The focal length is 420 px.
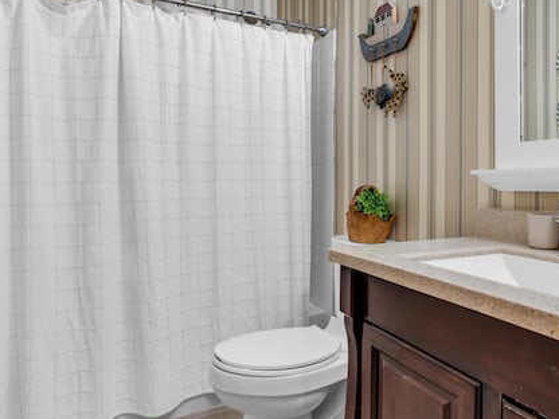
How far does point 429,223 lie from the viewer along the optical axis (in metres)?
1.52

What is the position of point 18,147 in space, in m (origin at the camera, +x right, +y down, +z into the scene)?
(-1.02, -0.25, 1.70)

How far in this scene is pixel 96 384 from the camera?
1863 mm

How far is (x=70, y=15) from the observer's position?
5.79ft

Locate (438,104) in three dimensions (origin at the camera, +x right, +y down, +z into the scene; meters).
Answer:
(0.56, -0.37, 1.44)

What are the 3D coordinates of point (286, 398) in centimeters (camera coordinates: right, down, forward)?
(3, 62, 143)

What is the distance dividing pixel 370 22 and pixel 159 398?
1886 millimetres

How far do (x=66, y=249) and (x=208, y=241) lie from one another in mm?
591

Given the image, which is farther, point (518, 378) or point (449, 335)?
point (449, 335)

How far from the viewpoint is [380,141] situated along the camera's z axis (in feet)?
5.78

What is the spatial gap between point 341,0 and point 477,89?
3.38 ft

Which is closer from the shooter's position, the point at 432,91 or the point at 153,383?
the point at 432,91

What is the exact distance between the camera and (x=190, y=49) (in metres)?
1.93

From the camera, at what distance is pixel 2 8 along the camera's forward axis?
1.64 m

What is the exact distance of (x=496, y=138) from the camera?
3.97 feet

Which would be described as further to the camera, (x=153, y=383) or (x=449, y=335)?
(x=153, y=383)

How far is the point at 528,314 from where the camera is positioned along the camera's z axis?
0.55m

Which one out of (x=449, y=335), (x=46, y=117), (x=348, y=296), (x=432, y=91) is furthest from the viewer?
(x=46, y=117)

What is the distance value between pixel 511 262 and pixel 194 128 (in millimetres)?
1441

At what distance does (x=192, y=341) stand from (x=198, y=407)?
353 millimetres

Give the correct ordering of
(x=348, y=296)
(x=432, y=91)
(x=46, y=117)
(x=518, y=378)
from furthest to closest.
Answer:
(x=46, y=117) → (x=432, y=91) → (x=348, y=296) → (x=518, y=378)

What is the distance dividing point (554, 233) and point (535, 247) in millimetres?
57

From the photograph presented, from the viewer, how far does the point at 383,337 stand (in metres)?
0.91
